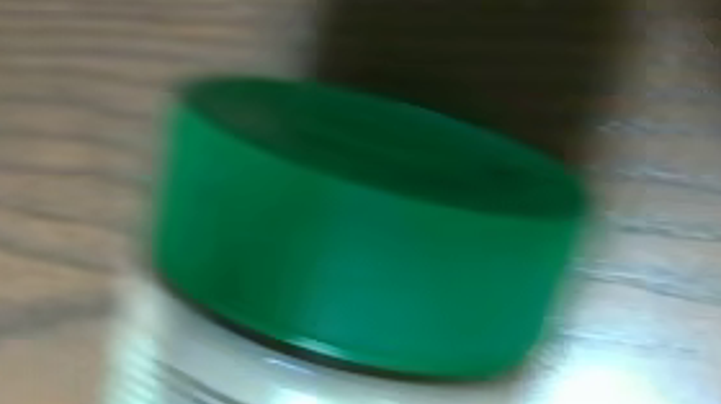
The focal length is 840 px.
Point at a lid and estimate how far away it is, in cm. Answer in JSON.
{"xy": [364, 230], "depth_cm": 9.7}
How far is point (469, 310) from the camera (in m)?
0.102
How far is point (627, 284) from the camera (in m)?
0.151
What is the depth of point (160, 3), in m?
0.171
